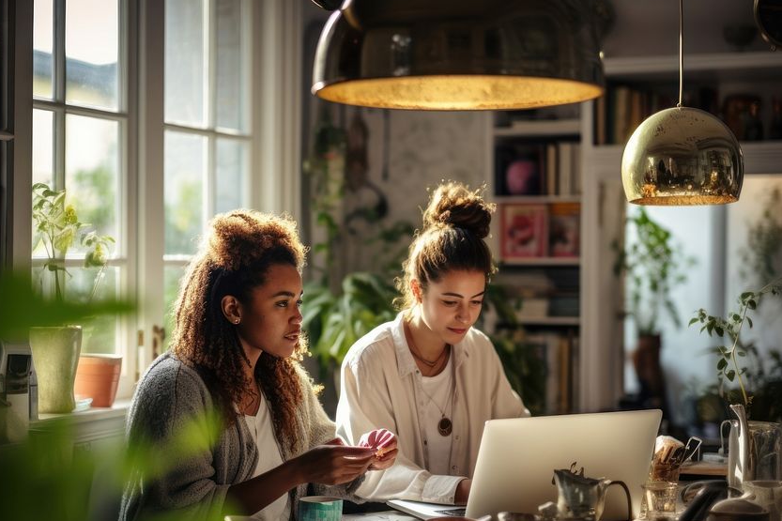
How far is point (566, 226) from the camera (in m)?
4.730
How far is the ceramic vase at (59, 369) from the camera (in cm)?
300.6
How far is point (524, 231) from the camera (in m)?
4.754
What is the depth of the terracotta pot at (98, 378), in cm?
329.9
